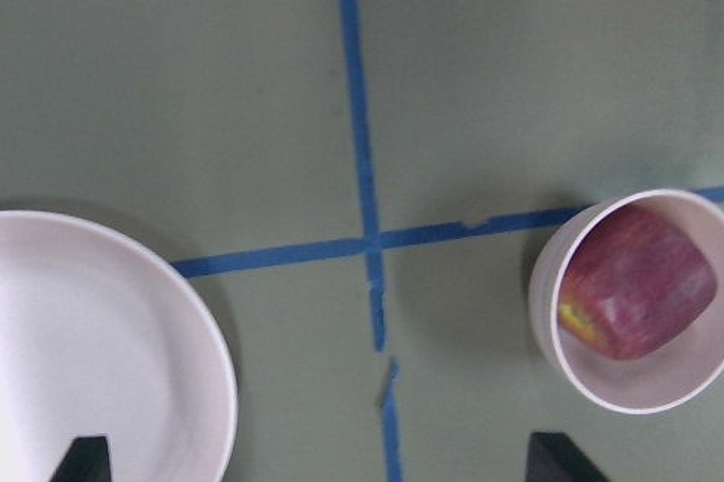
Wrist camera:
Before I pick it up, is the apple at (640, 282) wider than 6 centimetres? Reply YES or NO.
YES
